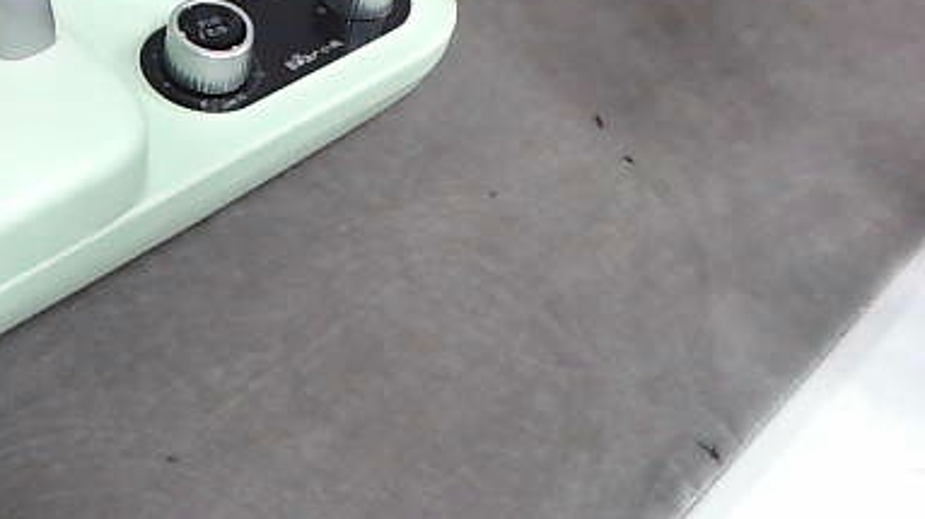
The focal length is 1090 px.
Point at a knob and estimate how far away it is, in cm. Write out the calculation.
Position in the image: (211, 37)
Edges: (210, 1), (210, 95)
Size in pixels = 95 - 1 = 94 px
True size ~ 3.8 cm
Distance = focal length * true size / size in pixels = 1090 * 3.8 / 94 = 44.1 cm
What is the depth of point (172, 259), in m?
0.45
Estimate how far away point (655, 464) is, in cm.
44.2
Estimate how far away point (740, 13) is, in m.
0.63
